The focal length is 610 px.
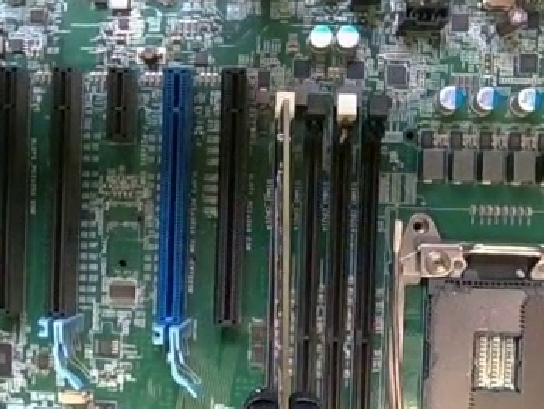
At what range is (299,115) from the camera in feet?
0.720

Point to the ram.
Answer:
(286, 244)

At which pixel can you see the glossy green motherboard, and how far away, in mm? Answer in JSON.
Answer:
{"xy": [112, 229], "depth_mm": 223}

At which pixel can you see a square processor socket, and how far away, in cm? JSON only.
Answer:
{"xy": [495, 360], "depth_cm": 21.9}

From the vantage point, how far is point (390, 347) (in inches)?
8.63

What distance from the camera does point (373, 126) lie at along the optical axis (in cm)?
21.1

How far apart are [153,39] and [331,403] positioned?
0.483 feet

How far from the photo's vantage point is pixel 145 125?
224mm

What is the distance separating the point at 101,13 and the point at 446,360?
0.583ft

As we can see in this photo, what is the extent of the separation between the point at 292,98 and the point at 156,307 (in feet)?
0.290

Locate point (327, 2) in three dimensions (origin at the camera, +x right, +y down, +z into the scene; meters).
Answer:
(0.020, -0.073, 0.226)

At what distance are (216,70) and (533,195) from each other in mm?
122

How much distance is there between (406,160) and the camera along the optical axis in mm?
223

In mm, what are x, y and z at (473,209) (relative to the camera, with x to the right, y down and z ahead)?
(71, 2, 222)

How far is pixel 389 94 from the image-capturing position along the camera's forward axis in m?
0.225

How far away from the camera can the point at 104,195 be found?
8.79 inches

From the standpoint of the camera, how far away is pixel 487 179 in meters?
0.218
